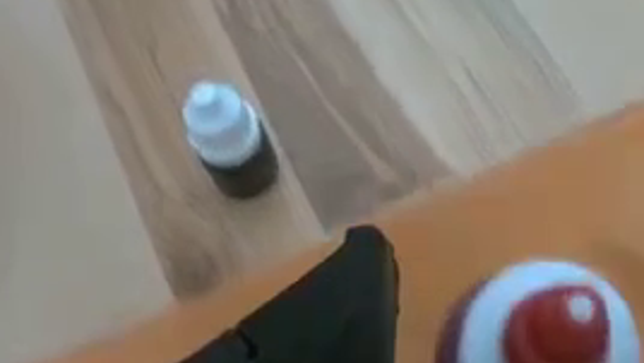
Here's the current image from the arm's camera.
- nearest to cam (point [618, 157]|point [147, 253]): point [618, 157]
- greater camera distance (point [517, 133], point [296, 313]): point [517, 133]
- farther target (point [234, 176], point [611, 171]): point [234, 176]
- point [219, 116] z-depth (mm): 199
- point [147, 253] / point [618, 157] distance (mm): 132
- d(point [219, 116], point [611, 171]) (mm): 97
